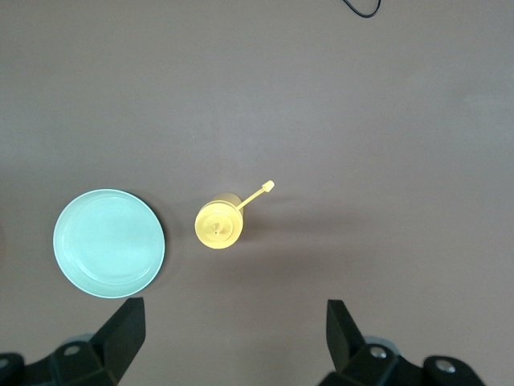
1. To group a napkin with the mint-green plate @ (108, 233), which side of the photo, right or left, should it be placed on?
left
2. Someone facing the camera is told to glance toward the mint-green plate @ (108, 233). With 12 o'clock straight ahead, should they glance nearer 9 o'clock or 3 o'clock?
3 o'clock
